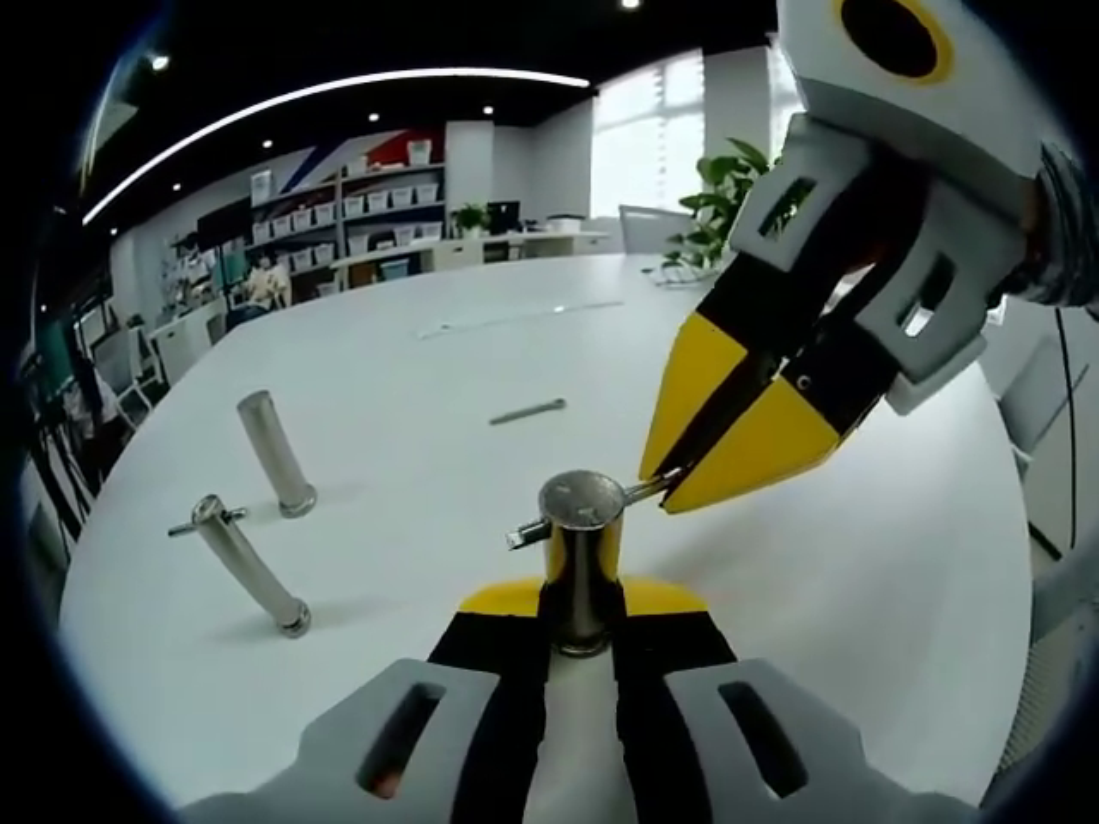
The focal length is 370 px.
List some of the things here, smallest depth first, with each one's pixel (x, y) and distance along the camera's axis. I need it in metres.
green potted plant: [728, 179]; 0.636 m
green potted plant: [471, 220]; 2.744 m
white storage bin: [323, 213]; 3.189 m
white storage bin: [303, 260]; 3.311 m
white storage bin: [354, 205]; 3.338 m
white storage bin: [323, 254]; 3.419 m
white storage bin: [418, 151]; 3.468 m
white storage bin: [358, 246]; 3.593 m
white storage bin: [425, 194]; 3.745 m
white storage bin: [431, 232]; 3.956 m

